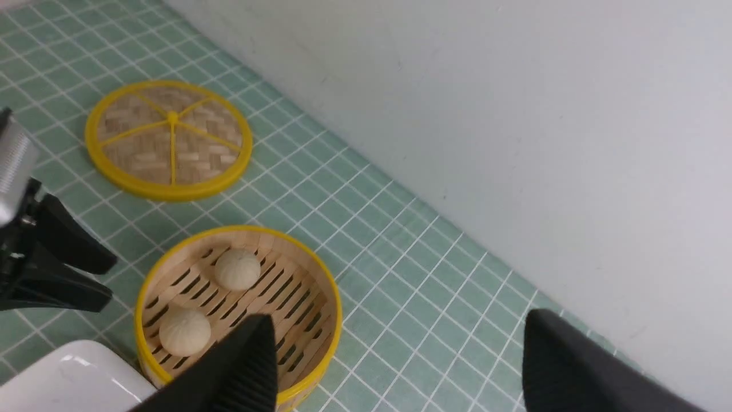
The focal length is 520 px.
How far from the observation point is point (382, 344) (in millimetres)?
686

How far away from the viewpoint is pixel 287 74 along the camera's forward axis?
0.898 m

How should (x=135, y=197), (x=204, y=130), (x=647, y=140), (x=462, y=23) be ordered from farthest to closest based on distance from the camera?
(x=204, y=130), (x=135, y=197), (x=462, y=23), (x=647, y=140)

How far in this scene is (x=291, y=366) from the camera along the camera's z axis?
603mm

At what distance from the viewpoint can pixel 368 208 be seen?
2.719 feet

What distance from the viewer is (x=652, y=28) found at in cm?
52.8

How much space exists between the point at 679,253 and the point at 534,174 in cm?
20.2

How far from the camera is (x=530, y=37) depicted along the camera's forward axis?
1.986ft

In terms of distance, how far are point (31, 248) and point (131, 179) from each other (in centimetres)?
36.3

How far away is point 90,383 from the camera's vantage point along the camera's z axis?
21.61 inches

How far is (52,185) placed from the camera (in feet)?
2.272

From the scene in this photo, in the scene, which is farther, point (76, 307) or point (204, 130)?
point (204, 130)

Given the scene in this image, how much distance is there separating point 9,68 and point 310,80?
0.459 m

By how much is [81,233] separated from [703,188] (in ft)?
2.082

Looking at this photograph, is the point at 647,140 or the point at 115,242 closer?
the point at 647,140

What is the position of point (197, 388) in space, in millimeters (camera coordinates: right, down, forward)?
(-29, 28, 84)

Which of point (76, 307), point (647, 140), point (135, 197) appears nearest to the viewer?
point (76, 307)

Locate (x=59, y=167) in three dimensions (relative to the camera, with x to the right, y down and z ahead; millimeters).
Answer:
(-435, -66, 713)

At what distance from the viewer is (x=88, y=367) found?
55.6 centimetres

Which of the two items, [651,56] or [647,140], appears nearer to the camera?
[651,56]

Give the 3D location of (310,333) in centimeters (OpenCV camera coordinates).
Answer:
(-8.2, 14.4, 63.2)

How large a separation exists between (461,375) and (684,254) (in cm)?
31.8

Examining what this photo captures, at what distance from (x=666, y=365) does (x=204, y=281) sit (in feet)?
2.147
